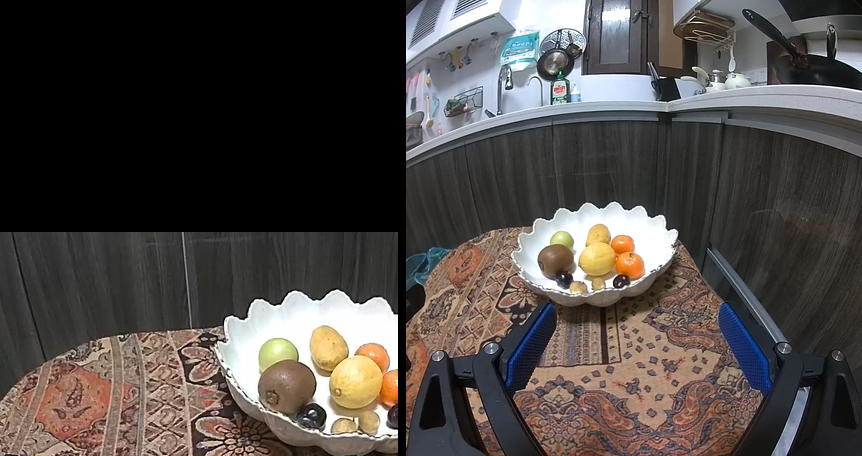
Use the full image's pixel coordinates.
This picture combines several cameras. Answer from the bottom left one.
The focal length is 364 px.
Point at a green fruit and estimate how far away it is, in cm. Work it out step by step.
Pixel: (278, 354)
Opposite edges: (258, 358), (296, 346)
Span in pixels = sqrt((296 - 258)^2 + (358 - 346)^2) = 40 px
Physical span: about 4.6 cm
Distance = focal length * physical span / span in pixels = 364 * 4.6 / 40 = 41.9 cm
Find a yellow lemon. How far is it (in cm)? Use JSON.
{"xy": [355, 381], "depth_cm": 32.8}
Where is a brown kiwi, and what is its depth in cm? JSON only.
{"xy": [285, 386], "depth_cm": 34.1}
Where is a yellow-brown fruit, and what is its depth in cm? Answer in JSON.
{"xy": [327, 348], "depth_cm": 40.5}
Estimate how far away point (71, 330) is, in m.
0.891
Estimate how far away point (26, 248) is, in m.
0.777
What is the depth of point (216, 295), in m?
0.861
